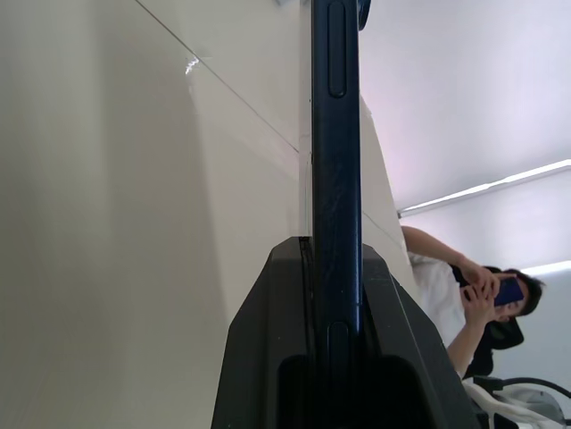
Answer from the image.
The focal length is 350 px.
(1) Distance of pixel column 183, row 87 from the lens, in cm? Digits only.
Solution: 22.8
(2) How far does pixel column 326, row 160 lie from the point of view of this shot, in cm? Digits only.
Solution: 6.4
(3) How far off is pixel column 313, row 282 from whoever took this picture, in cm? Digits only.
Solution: 6.3
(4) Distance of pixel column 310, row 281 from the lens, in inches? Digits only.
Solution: 2.7
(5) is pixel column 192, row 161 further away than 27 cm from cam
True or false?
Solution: false
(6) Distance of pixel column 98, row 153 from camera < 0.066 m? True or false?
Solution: false
